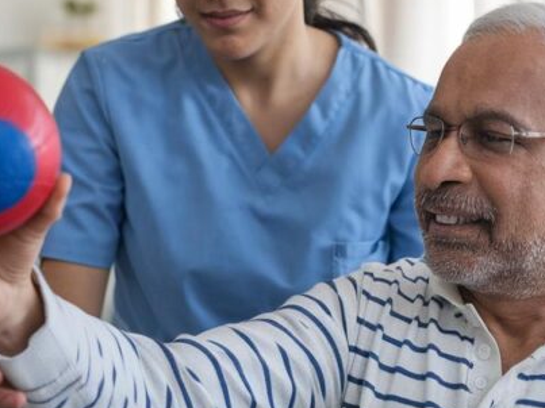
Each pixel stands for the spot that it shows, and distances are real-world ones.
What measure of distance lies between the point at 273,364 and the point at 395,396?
12cm

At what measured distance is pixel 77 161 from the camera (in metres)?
1.50

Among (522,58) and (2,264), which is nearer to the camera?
(2,264)

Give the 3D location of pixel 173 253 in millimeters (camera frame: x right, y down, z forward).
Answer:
(-112, 56, 1472)

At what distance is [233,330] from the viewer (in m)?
1.29

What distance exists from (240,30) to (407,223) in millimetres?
322

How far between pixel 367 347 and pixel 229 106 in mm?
370

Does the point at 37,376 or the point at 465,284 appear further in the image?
the point at 465,284

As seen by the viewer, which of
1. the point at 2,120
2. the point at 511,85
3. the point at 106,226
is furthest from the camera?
the point at 106,226

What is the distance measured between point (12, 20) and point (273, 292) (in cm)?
379

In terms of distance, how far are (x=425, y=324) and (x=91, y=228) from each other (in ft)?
1.35

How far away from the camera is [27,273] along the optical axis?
1.02 meters

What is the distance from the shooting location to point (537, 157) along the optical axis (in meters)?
1.23

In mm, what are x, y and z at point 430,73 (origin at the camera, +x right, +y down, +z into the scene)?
(546, -450, 4459)

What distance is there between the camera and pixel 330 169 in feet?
4.94

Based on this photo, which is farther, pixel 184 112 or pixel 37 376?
pixel 184 112

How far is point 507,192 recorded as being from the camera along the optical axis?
123 centimetres

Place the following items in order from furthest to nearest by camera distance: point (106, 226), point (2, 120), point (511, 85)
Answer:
1. point (106, 226)
2. point (511, 85)
3. point (2, 120)

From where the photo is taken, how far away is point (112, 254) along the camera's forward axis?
59.2 inches

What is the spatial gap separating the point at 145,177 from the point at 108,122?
0.08 meters

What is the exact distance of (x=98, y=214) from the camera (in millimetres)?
1491

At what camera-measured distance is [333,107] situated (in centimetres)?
153

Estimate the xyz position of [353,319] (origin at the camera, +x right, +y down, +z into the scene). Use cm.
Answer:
(8, 12, 135)
